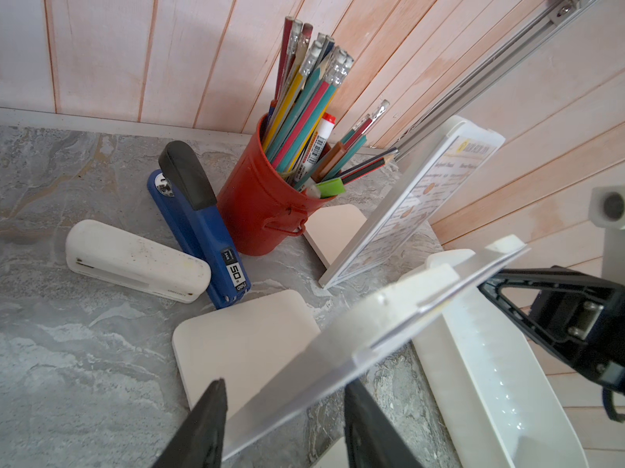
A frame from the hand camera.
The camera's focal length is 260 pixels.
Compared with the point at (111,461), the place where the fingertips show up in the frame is higher.
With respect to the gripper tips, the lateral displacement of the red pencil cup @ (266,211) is 1.7 centimeters to the left.
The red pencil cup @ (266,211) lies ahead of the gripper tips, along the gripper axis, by 15.9 centimeters.
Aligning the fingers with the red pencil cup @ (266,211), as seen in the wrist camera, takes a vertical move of 0.2 centimeters up.
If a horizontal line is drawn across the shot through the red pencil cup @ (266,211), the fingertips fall below it.
